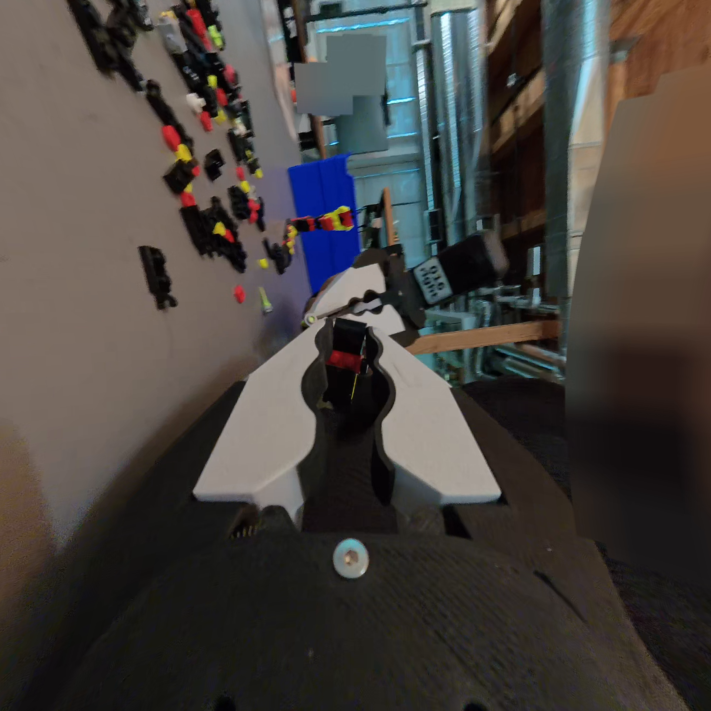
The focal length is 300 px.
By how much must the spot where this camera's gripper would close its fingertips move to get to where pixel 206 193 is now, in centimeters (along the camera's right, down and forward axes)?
(-8.3, -7.5, 1.2)

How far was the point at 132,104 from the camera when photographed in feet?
0.363

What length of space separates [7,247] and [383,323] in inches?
7.69

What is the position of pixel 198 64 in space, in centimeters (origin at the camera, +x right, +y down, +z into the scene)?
(-8.6, -15.9, 16.3)

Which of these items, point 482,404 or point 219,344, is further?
point 482,404

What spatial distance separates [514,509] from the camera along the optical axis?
0.202ft

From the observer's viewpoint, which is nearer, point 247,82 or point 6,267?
point 6,267

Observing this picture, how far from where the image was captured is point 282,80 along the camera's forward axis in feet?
1.750

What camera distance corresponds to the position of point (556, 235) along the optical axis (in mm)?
2577

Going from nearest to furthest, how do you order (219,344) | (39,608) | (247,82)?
1. (39,608)
2. (219,344)
3. (247,82)

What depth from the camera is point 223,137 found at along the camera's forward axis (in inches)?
8.06

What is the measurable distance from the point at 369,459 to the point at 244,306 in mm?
155

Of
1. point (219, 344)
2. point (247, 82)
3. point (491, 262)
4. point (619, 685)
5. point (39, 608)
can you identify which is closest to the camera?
point (619, 685)

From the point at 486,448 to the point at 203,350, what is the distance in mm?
125

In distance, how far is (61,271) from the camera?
0.075 meters

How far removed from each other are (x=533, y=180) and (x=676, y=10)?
1.701 metres

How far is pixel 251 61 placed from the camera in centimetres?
31.7

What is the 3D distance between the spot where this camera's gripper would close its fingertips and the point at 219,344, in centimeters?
7.2

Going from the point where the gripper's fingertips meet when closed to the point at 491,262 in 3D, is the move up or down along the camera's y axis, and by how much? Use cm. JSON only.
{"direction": "up", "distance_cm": 6.1}

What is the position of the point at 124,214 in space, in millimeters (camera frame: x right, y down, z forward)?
(-77, -47, 100)

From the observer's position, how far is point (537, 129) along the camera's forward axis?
12.252 feet

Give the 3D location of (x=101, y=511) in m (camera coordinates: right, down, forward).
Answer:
(-0.066, 0.040, 0.077)

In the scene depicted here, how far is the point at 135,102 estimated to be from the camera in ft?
0.371

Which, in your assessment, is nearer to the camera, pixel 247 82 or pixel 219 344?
pixel 219 344

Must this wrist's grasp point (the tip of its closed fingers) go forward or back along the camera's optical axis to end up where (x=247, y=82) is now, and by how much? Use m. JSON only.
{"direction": "forward", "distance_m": 0.137}

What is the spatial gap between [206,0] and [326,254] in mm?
365
